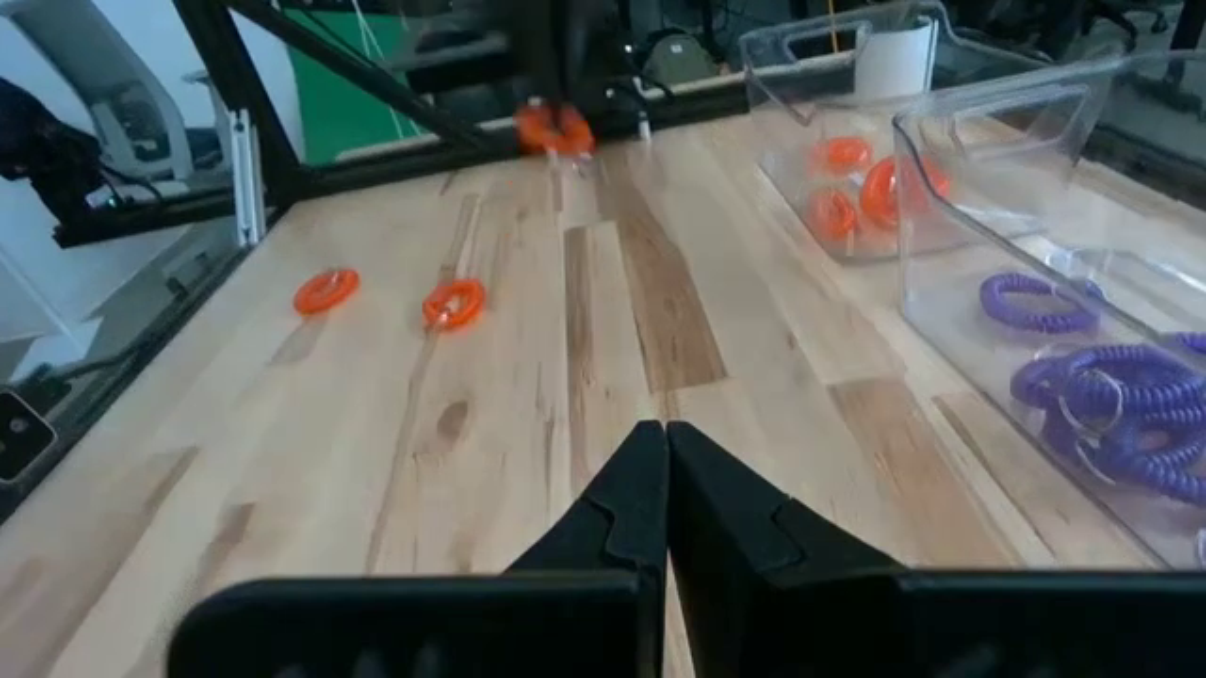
Question: With the wrist camera held in place, toward which side should the orange coil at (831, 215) be moved to centre it horizontally in the image?
Answer: Left.

Question: Relative to the orange coil at (831, 215), how far left/right, up/down and forward/back is the orange spring keychain at (877, 196), using the camera's directions? I need it in inches.
Answer: Right: 1.2 in, up: 0.5 in, back: 0.2 in.

Question: Is a finger opening of 1.8 in wide enough for the orange coil? Answer yes or no.
Answer: Yes.

